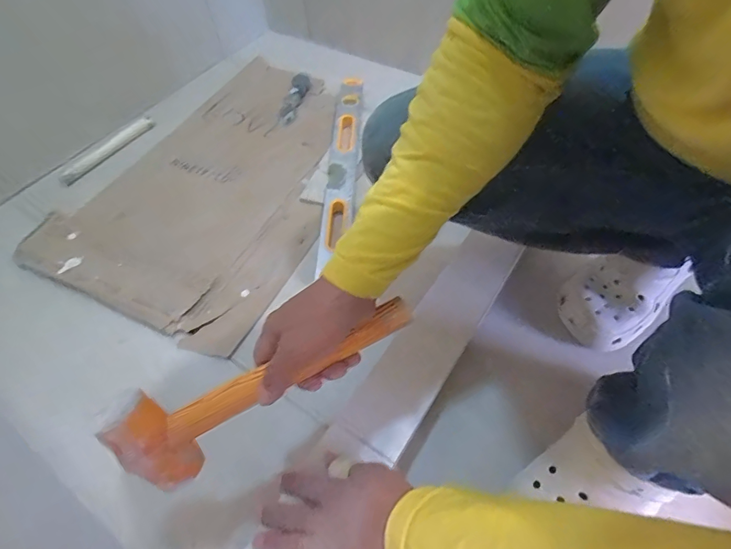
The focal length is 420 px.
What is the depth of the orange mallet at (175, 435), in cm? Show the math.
Endpoints: (143, 479), (394, 298)
Physical size ≈ 27.7 cm
Size in the image = √((394 − 143)² + (479 − 298)²) = 309 px
Distance from the camera = focal length × physical size ÷ size in the image = 420 × 27.7 ÷ 309 = 37.7 cm
